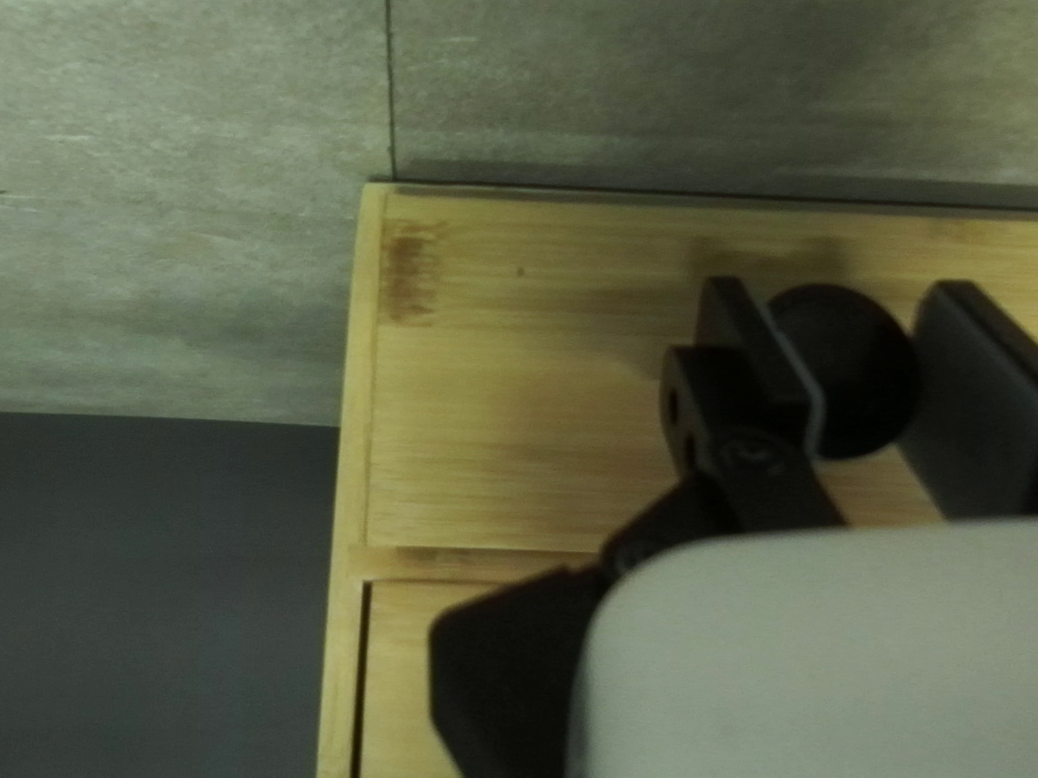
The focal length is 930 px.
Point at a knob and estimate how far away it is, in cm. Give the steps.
Location: (849, 369)
Edge pixels: (826, 284), (881, 447)
Apparent span = √((881 - 826)² + (447 - 284)²) = 172 px
Physical span ≈ 2.9 cm
Depth = focal length · physical span / apparent span = 930 · 2.9 / 172 = 15.7 cm
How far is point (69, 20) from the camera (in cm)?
15.6
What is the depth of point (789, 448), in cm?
11.5
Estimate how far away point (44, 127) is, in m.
0.192
